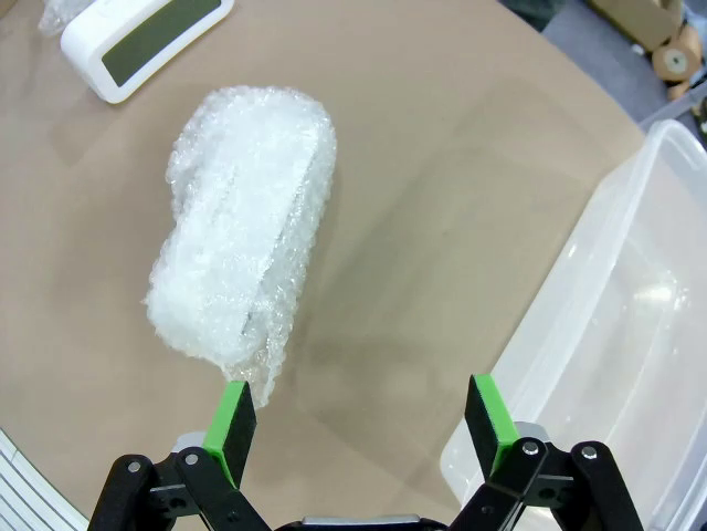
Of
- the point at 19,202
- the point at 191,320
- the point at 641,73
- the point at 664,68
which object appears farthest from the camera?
the point at 641,73

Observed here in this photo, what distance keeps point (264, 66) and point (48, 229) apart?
8.27 inches

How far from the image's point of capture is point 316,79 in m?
0.288

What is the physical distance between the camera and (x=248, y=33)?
0.285 meters

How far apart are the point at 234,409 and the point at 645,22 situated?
2251mm

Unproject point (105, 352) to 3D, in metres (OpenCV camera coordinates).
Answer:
(-0.171, 0.053, 0.237)

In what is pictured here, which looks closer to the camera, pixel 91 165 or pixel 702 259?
pixel 91 165

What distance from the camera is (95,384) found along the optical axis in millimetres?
232

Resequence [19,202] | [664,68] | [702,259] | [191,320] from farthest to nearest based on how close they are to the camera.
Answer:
[664,68] > [702,259] > [19,202] > [191,320]

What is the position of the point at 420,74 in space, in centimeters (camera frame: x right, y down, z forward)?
(5.4, -16.5, 30.3)

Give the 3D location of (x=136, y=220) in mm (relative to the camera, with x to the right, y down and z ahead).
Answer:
(-153, -38, 253)

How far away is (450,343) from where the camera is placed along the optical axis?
275 millimetres

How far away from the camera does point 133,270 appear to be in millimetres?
248

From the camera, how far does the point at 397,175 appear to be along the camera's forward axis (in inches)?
11.27

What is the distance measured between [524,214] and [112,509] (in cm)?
31.5

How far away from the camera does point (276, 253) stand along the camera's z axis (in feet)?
0.617

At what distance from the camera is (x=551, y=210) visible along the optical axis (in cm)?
30.4

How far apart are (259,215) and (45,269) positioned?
0.625ft

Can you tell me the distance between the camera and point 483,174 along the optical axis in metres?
0.298

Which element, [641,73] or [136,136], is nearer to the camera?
[136,136]

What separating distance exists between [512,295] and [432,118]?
0.492ft

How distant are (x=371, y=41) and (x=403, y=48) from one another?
2.8 cm

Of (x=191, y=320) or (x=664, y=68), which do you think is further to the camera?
(x=664, y=68)
